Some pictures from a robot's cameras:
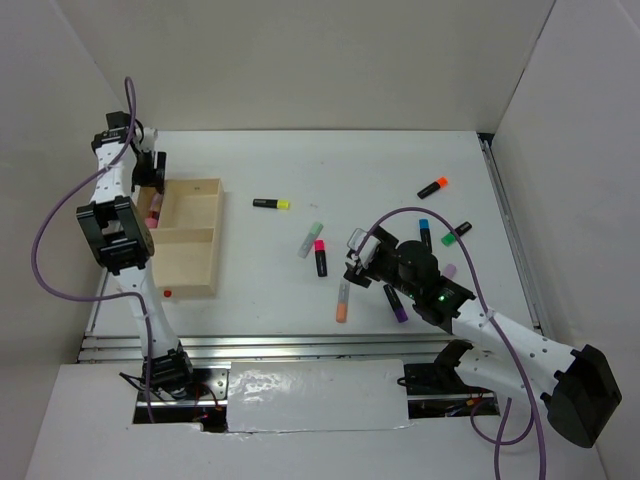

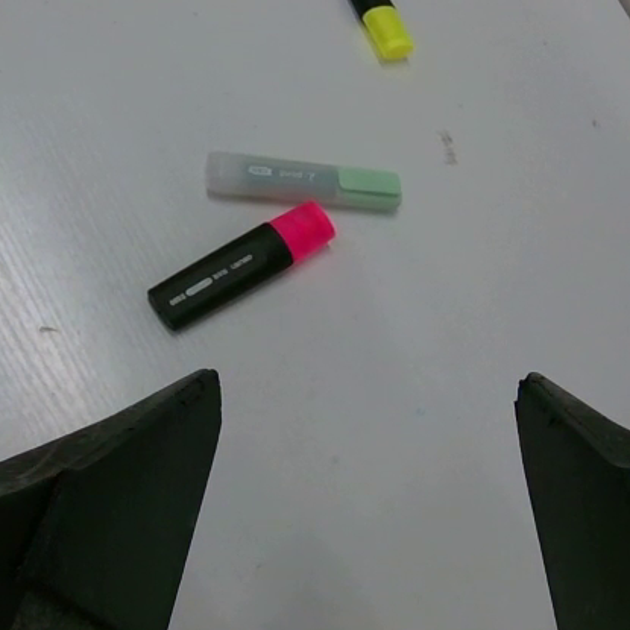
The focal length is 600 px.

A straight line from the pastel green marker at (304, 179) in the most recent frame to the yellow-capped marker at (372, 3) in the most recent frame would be 156 mm long.
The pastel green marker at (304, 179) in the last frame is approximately 22 mm in width.
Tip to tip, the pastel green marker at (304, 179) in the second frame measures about 116 mm.
